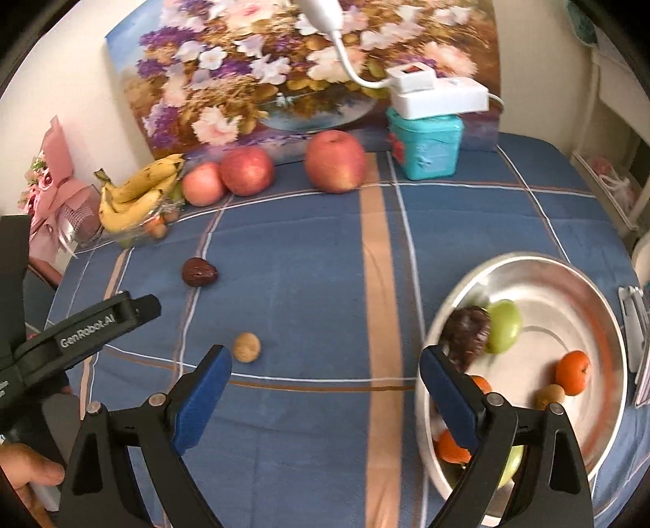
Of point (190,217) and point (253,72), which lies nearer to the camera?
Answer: point (253,72)
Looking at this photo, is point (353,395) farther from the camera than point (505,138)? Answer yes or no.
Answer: no
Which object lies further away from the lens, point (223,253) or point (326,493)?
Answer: point (223,253)
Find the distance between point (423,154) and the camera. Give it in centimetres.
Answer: approx. 24.4 centimetres
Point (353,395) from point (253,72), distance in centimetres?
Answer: approx. 39.0 centimetres
